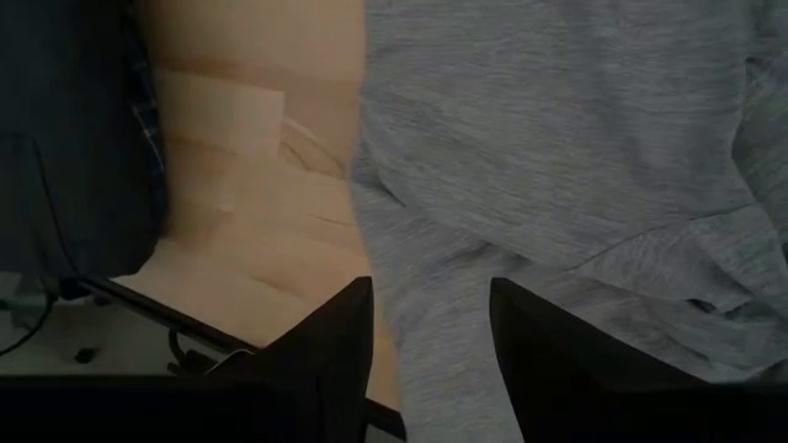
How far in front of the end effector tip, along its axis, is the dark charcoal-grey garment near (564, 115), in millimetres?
110 mm more.
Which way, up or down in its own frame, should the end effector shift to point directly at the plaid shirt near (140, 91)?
In the tool frame, the vertical direction toward the plaid shirt near (140, 91) is up.
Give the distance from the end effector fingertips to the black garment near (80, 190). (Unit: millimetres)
Something like 265 mm.
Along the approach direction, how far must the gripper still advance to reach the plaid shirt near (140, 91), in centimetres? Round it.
Roughly 21 cm.
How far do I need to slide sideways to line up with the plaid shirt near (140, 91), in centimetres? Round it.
That's 20 cm left.
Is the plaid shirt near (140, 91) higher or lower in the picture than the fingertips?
The plaid shirt near (140, 91) is higher in the picture.
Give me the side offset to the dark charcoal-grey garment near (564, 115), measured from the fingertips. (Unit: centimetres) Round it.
7 cm right to line up with the dark charcoal-grey garment near (564, 115).
